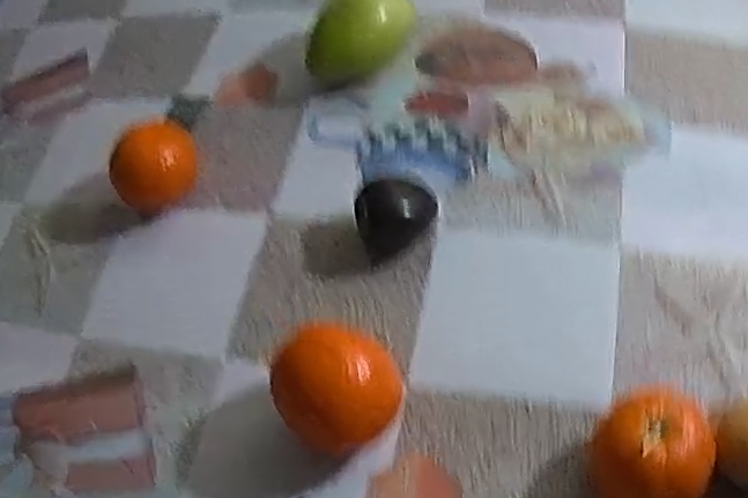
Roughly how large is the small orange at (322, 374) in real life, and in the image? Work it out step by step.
Actual size: about 3.8 cm
Edges: (288, 340), (381, 432)
Size in the image = sqrt((381 - 288)^2 + (432 - 340)^2) = 131 px
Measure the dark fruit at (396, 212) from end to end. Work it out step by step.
Actual size: about 3.0 cm
Edges: (358, 230), (435, 195)
Size in the image = sqrt((435 - 358)^2 + (230 - 195)^2) = 85 px
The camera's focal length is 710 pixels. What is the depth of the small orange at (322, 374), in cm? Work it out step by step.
Distance = focal length * actual size / size in the image = 710 * 3.8 / 131 = 20.6 cm
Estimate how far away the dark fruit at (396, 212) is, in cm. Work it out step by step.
Distance = focal length * actual size / size in the image = 710 * 3.0 / 85 = 25.1 cm
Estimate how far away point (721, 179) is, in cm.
26.2
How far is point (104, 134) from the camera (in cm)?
30.4
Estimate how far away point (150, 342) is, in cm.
25.2
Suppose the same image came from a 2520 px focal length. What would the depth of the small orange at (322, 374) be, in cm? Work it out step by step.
Distance = focal length * actual size / size in the image = 2520 * 3.8 / 131 = 73.1 cm
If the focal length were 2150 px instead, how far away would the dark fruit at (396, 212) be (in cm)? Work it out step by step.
Distance = focal length * actual size / size in the image = 2150 * 3.0 / 85 = 75.9 cm
